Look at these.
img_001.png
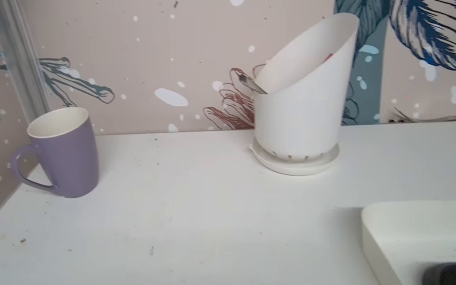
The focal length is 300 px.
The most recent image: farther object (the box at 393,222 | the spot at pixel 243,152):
The spot at pixel 243,152
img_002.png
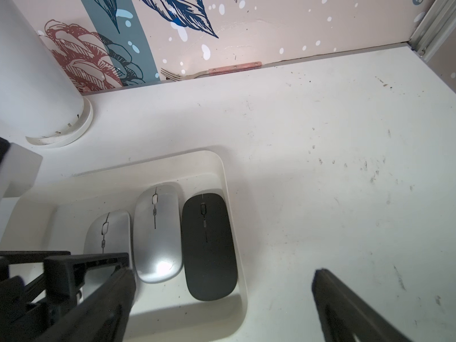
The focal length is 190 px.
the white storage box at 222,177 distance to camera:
10.2 inches
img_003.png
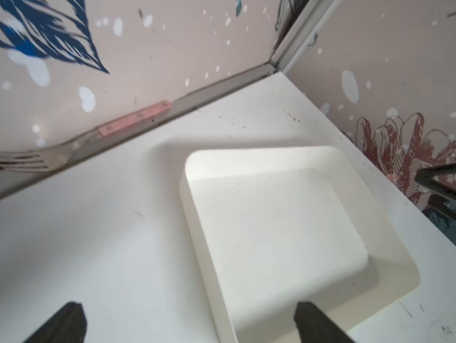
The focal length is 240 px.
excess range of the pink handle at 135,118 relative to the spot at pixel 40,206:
4.5 inches
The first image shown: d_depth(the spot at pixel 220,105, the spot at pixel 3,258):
10.1 inches
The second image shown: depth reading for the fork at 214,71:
16.8 inches
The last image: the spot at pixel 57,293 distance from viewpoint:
6.3 inches
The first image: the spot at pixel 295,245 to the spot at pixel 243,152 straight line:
7.0 inches
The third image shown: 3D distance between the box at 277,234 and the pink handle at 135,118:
8.9 inches
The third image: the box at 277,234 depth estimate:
11.8 inches
